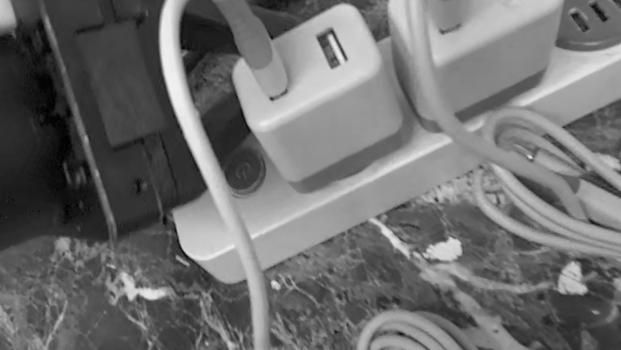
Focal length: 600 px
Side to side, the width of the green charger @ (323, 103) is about 0.04 meters.
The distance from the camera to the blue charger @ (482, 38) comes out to 0.16 meters.
